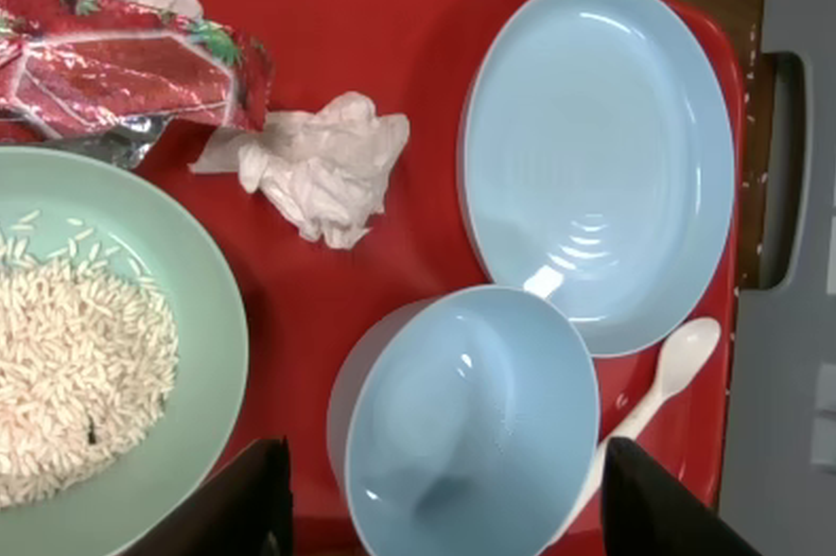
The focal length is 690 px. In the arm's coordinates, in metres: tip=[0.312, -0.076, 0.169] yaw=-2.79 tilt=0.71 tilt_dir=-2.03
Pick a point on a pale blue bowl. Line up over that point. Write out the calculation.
Pale blue bowl: pixel (465, 397)
Spot straight below the gripper: (201, 333)
Offset right in the picture ≈ 0.122 m
Offset up in the picture ≈ -0.041 m
Picture right, in the arm's axes = (cos(yaw), sin(yaw)) = (cos(-2.79), sin(-2.79)) = (-0.939, -0.344)
Picture up, in the arm's axes = (-sin(yaw), cos(yaw)) = (0.344, -0.939)
Move = offset right × picture right + offset up × picture up = 0.122 × (-0.939, -0.344) + (-0.041) × (0.344, -0.939) = (-0.129, -0.003) m
Target = tip + move = (0.312, -0.076) + (-0.129, -0.003) = (0.183, -0.079) m
Distance to move = √((-0.129)² + (-0.003)²) = 0.129 m
Already lined up (within 0.02 m)? 0.129 ≥ 0.02, so no
